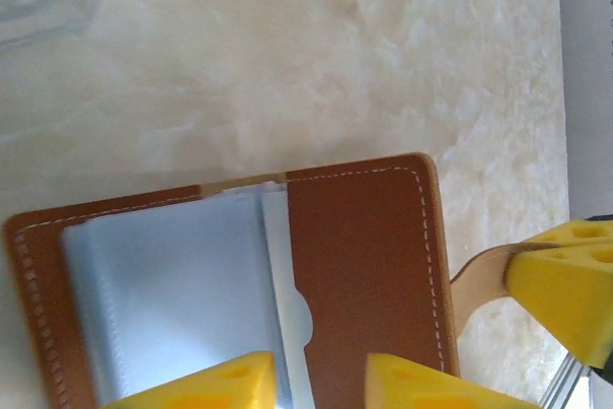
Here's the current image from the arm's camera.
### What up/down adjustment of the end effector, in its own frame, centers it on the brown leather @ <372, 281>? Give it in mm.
5 millimeters up in the wrist view.

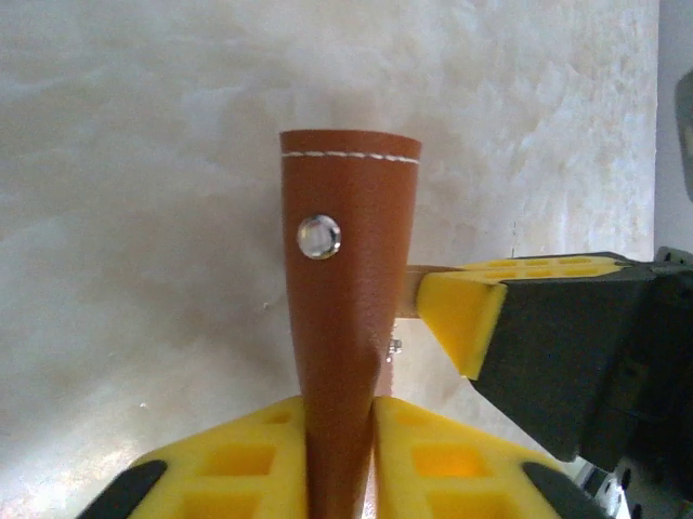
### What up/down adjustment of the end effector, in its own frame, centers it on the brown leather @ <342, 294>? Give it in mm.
39 millimeters up in the wrist view.

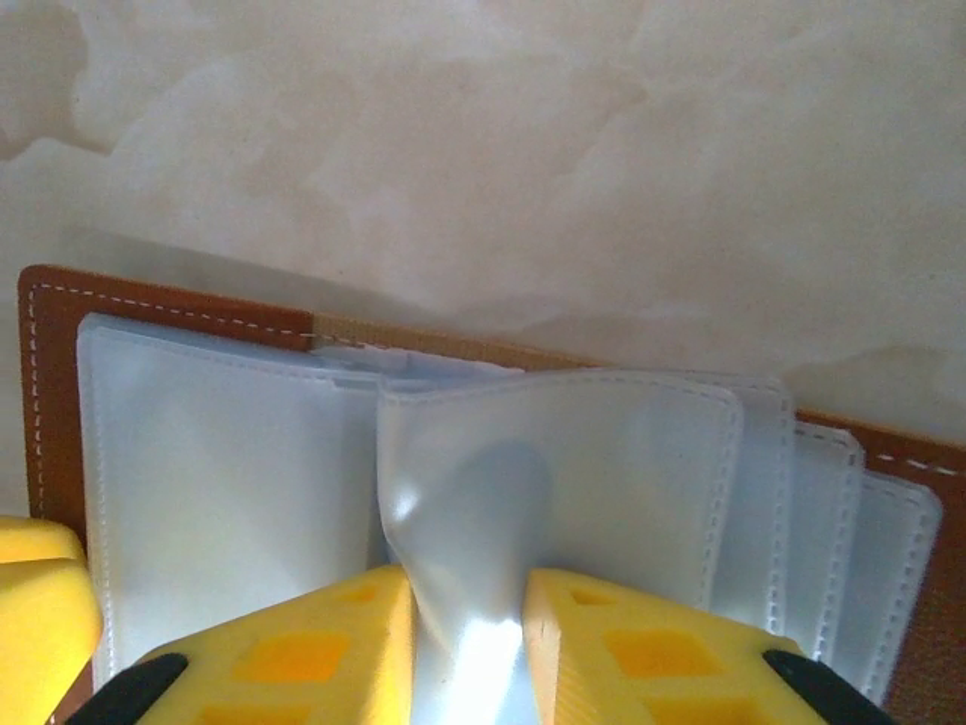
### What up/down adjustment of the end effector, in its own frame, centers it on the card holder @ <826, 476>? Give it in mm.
29 millimeters up in the wrist view.

